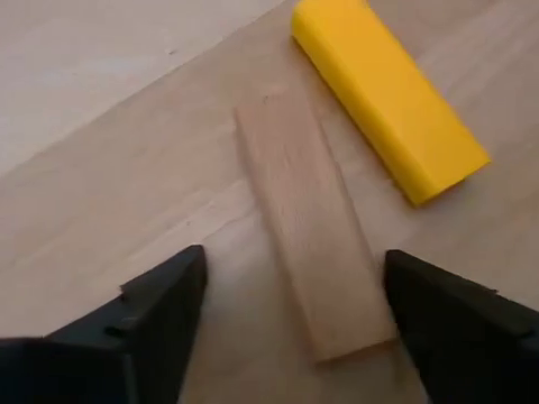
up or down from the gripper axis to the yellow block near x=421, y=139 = Up.
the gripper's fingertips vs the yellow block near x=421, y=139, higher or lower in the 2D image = Lower.
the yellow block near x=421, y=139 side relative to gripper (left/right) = Right.
